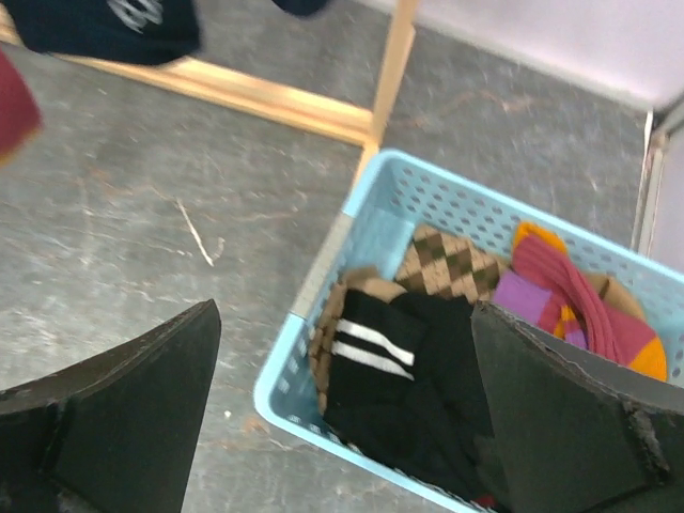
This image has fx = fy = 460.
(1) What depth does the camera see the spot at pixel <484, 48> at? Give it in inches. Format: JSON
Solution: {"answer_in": 19.5}
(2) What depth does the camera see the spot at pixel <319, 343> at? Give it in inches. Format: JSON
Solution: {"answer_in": 14.0}
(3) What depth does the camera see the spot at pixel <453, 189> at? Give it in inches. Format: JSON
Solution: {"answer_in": 13.7}
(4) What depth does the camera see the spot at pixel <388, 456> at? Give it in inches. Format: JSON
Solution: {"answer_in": 11.2}
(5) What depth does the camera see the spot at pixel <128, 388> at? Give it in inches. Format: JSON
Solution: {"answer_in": 3.5}
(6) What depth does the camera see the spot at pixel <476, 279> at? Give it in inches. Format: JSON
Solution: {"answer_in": 15.3}
